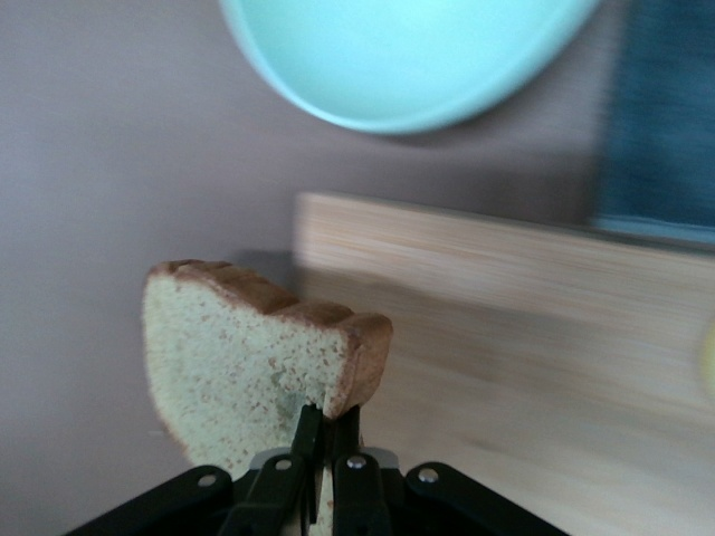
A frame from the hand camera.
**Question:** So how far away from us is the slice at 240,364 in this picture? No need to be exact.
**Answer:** approx. 17 cm

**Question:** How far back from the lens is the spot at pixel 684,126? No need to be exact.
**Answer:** approx. 15 cm

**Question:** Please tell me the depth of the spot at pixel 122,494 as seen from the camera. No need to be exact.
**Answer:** approx. 40 cm

